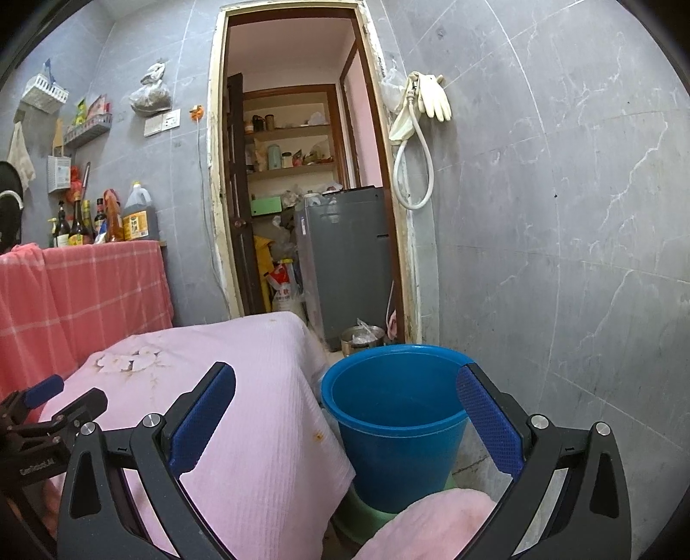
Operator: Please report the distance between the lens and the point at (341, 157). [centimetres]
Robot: 208.5
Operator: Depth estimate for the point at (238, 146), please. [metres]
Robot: 1.578
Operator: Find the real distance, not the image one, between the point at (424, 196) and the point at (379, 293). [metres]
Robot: 0.628
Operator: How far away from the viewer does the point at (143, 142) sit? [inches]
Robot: 28.7
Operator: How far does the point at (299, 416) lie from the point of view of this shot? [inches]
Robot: 10.1
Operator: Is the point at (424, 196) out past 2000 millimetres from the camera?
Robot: no
